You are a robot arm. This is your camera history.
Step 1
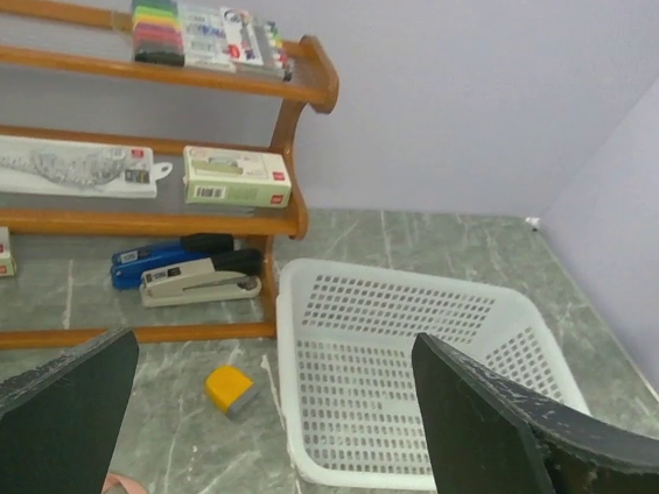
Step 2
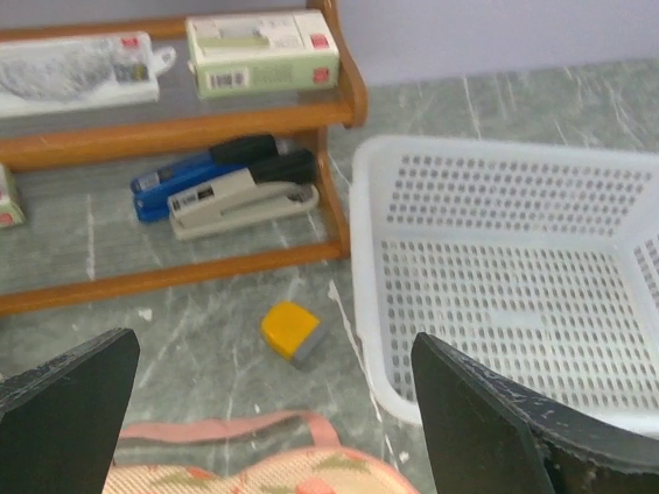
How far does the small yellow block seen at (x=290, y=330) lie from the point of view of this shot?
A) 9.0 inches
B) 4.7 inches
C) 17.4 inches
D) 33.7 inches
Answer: C
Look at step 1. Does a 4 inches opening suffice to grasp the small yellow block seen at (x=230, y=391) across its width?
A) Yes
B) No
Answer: A
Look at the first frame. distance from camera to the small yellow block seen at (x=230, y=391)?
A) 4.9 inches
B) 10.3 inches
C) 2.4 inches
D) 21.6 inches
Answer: D
